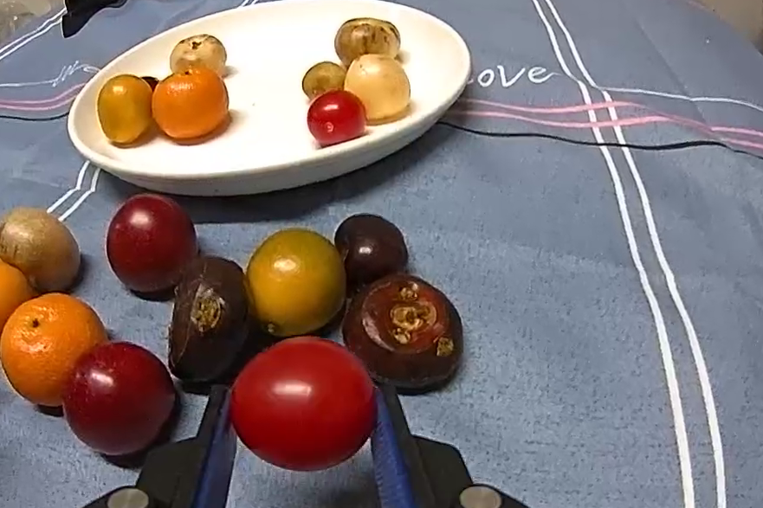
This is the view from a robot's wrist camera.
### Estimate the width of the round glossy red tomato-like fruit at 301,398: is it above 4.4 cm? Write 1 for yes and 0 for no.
0

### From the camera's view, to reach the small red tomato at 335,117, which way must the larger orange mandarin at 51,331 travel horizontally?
right

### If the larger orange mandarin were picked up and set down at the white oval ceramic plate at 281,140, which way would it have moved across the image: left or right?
right

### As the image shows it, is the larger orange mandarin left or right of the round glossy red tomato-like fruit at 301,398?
left

